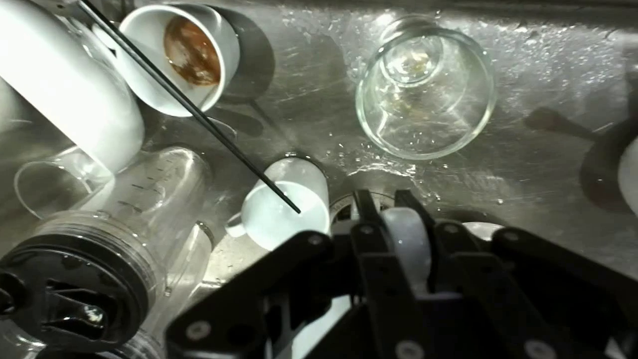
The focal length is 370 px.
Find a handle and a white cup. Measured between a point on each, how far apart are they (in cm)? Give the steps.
Handle: pixel (236, 230), depth ≈ 37.8 cm
White cup: pixel (266, 220), depth ≈ 36.3 cm
Offset in the image plane ≈ 3.6 cm
Depth offset = 37.8 − 36.3 = 1.5 cm
Straight-line distance = √(offset in the image plane² + depth offset²) = √(3.6² + 1.5²) = 3.9 cm
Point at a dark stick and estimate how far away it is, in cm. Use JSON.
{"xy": [107, 26], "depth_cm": 27.3}
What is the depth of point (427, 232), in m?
0.13
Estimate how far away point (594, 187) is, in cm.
37.7
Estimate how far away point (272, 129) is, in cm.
38.8
